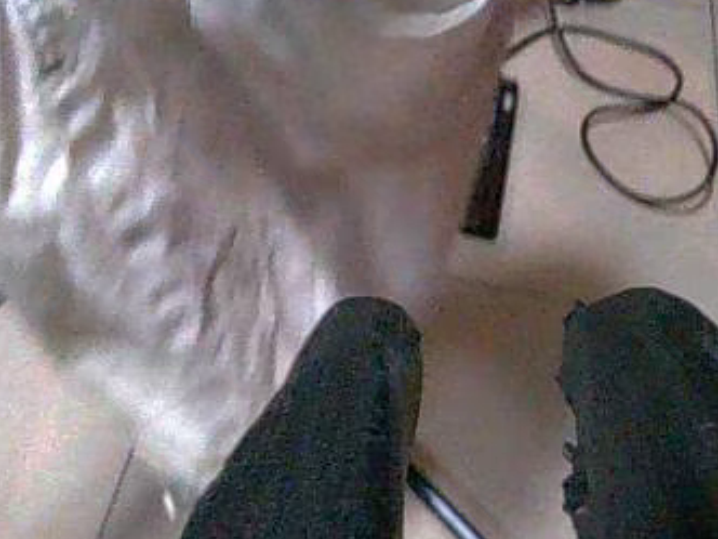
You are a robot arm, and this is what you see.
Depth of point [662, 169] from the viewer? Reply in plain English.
39.5 in.

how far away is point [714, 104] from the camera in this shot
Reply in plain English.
Somewhere near 41.9 in.

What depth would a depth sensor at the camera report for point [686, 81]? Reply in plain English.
42.8 in or so.

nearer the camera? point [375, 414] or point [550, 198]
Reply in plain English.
Closer: point [375, 414]

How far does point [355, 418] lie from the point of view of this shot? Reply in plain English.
3.0 in or so.

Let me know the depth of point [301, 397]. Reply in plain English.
Roughly 3.1 in.

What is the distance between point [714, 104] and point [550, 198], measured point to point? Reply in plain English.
It comes to 11.0 in.

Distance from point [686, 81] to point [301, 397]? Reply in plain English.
Best guess: 44.2 in.

